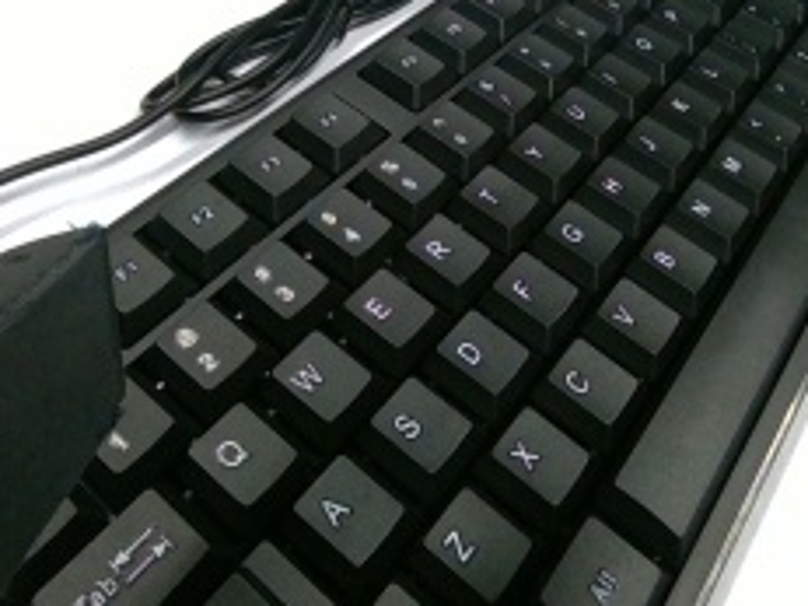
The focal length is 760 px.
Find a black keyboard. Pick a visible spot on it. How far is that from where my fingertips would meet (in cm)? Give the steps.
Where the fingertips would meet: pixel (484, 253), depth ≈ 11.4 cm
Black keyboard: pixel (484, 288), depth ≈ 15.8 cm
Forward = object depth - fingertip depth = 15.8 - 11.4 = 4.4 cm
Right of the fingertips ≈ 0.4 cm
Down from the fingertips ≈ 1.0 cm
Distance = √(forward² + right² + down²) = √(4.4² + 0.4² + 1.0²) = 4.5 cm
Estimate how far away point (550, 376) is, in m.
0.142
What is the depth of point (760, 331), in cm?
15.8
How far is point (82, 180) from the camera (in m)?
0.183
